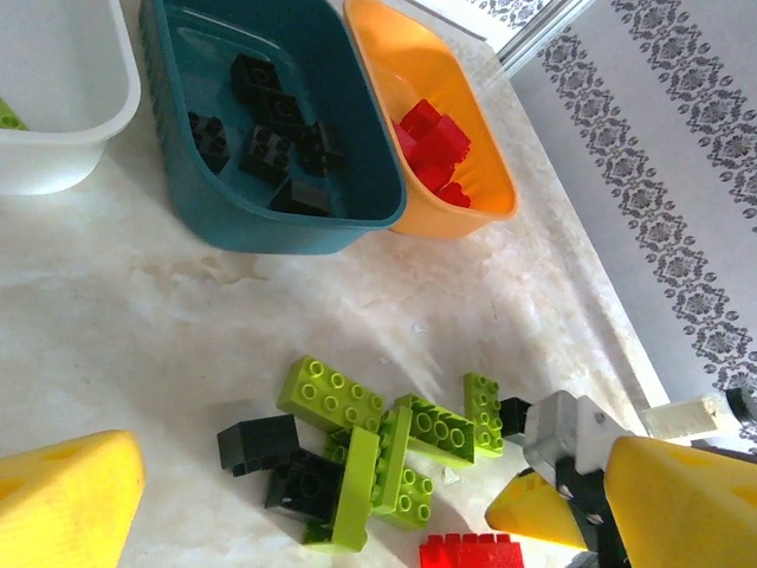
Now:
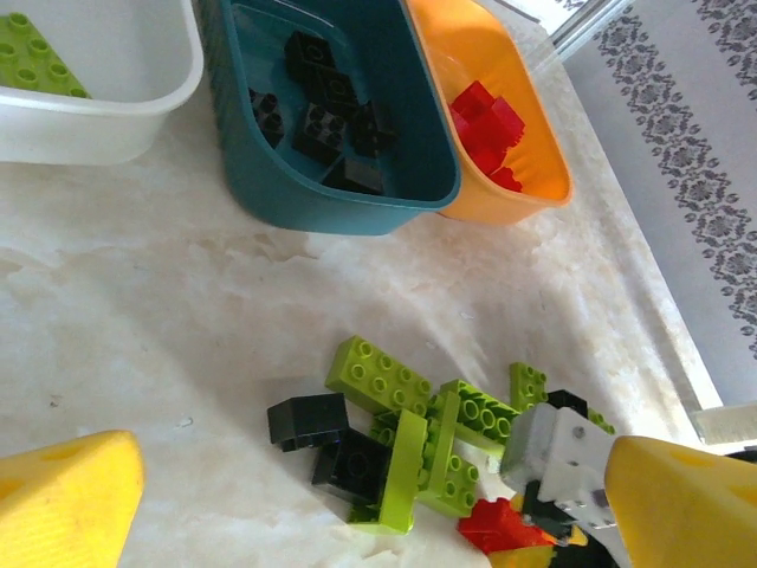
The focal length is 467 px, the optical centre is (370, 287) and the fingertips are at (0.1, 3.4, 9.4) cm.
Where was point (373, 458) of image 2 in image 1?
[326, 477]
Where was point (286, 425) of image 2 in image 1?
[237, 449]
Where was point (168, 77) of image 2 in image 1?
[105, 104]
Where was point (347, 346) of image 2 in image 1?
[297, 366]
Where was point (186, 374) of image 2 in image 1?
[131, 404]
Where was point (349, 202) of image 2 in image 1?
[296, 225]
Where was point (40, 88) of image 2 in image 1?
out of view
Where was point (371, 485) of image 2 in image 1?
[325, 504]
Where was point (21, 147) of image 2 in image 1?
out of view
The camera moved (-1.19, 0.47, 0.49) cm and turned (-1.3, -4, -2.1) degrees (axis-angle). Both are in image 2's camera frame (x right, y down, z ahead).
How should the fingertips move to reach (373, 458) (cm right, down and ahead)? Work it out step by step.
In image 1: (326, 477)
Lens distortion: small
With the camera's turn undone = (326, 477) rotated by (1.3, 4, 2.1) degrees = (352, 463)
Parallax in x = 352 - 373 = -21 px
Pixels from centre = 352 - 370 = -18 px
Depth = (focal length * move right - pixels from centre * move ahead) / parallax = (467 * (-1.19) - (-18) * 0.49) / (-21) = (-555.73 - (-8.82)) / (-21) = -546.91 / (-21) = 26.0 cm
Right of the camera = (x - centre x) * depth / focal length = (373 - 370) * 26.0 / 467 = 0.2 cm
Down from the camera = (y - centre y) * depth / focal length = (458 - 287) * 26.0 / 467 = 9.5 cm
Offset = (right, down, depth) - fingertips = (0.2, 9.5, 26.0) - (0.1, 3.4, 9.4) = (0.1, 6.1, 16.6) cm
If I closed now, would that point be between the fingertips? no
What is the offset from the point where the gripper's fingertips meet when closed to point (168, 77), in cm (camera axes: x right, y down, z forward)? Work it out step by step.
In image 1: (105, 104)
Lens distortion: small
With the camera's turn undone = (105, 104) rotated by (1.3, 4, 2.1) degrees = (151, 90)
Parallax in x = 151 - 168 = -17 px
Pixels from centre = 151 - 370 = -219 px
Depth = (focal length * move right - pixels from centre * move ahead) / parallax = (467 * (-1.19) - (-219) * 0.49) / (-17) = (-555.73 - (-107.31)) / (-17) = -448.42 / (-17) = 26.4 cm
Right of the camera ~ -11.6 cm
Down from the camera ~ -12.0 cm
Offset = (right, down, depth) - fingertips = (-11.6, -12.0, 26.4) - (0.1, 3.4, 9.4) = (-11.7, -15.4, 17.0) cm
If I closed now, would that point be between the fingertips? no
